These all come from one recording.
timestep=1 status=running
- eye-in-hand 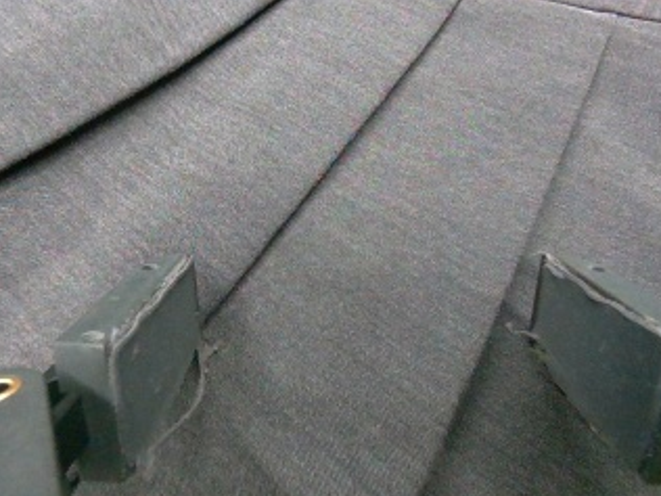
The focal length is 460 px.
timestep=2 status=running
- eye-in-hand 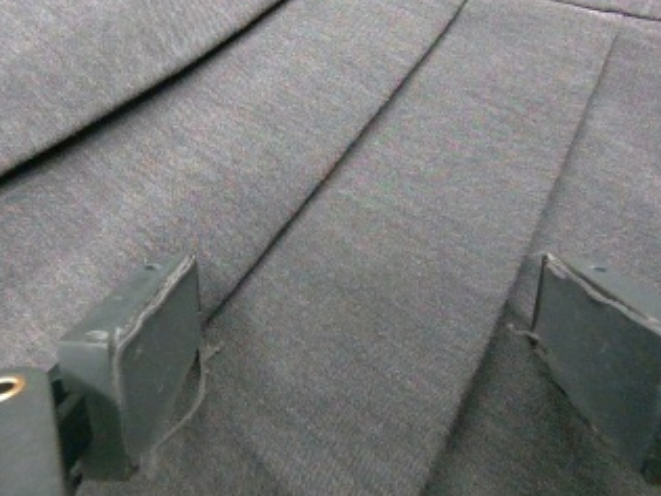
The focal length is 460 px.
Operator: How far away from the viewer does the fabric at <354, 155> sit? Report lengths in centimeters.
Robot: 14.2 cm
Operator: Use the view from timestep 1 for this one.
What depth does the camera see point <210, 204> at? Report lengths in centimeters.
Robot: 13.7 cm
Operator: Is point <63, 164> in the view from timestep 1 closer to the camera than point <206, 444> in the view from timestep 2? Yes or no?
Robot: no
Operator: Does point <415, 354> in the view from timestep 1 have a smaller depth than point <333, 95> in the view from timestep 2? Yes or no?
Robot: yes
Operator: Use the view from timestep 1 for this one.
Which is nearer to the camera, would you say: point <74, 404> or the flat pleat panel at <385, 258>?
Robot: point <74, 404>
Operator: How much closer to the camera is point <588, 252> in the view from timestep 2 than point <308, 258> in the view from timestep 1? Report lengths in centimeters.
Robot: 2.5 cm
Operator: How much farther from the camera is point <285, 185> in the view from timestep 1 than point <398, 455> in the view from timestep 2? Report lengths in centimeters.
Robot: 4.1 cm
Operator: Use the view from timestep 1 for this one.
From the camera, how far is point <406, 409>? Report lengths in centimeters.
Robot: 10.9 cm
